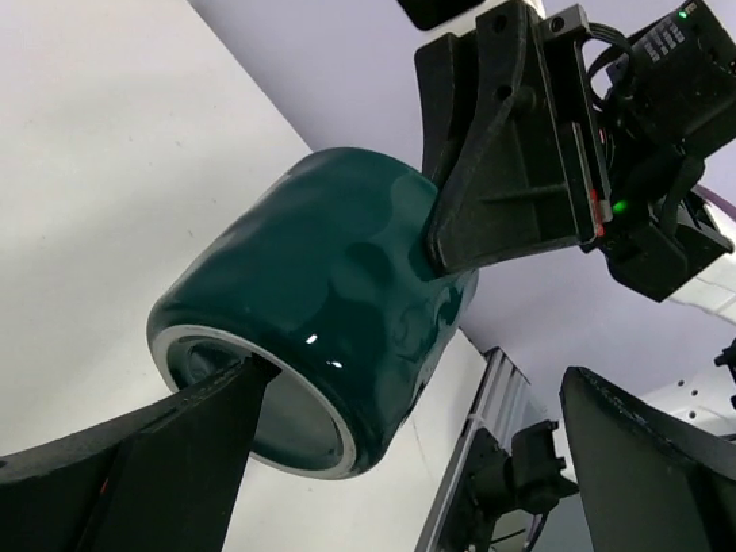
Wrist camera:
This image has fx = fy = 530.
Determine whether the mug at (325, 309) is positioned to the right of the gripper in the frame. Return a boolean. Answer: false
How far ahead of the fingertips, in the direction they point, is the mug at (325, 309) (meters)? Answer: 0.008
